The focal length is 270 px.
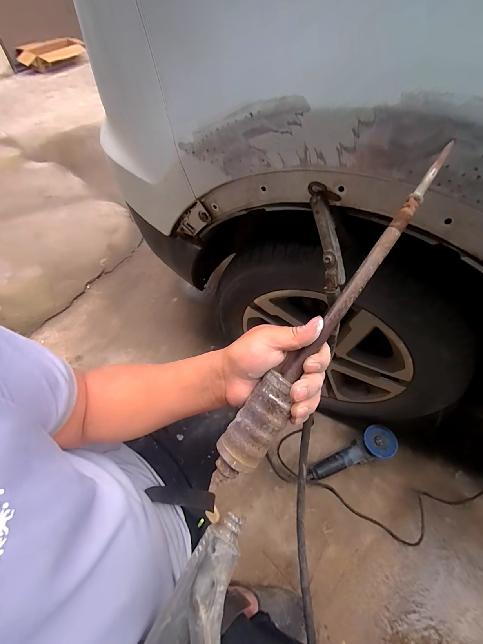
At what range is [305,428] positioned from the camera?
0.795 meters

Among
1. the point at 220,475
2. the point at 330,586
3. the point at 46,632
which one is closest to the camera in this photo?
the point at 46,632

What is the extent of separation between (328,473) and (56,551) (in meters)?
0.892

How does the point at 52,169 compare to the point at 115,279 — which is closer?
the point at 115,279

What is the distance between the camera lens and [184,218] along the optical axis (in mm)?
620

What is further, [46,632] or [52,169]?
[52,169]

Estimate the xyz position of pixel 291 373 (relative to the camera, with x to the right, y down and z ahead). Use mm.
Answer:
(54, 55, 295)

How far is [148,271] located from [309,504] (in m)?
1.265

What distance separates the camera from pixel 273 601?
737 mm

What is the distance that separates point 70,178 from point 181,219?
5.719 feet

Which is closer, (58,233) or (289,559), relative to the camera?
(289,559)

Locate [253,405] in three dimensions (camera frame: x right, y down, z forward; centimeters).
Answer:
(1.2, 8.7, 28.5)

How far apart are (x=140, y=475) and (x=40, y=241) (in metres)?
1.501

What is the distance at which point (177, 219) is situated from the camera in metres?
0.636

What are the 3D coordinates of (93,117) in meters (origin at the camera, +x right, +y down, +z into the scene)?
(-1.114, -1.539, 2.060)

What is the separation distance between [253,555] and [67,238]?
1.669m

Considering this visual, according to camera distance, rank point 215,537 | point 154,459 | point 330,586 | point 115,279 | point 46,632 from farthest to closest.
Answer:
point 115,279
point 330,586
point 154,459
point 215,537
point 46,632

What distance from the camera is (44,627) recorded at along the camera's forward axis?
0.198 metres

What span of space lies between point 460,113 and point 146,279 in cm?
137.5

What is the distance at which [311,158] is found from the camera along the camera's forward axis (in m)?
0.375

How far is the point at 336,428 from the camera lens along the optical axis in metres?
1.059

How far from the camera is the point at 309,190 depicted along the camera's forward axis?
42.9cm

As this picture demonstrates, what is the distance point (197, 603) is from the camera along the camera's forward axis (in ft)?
0.747
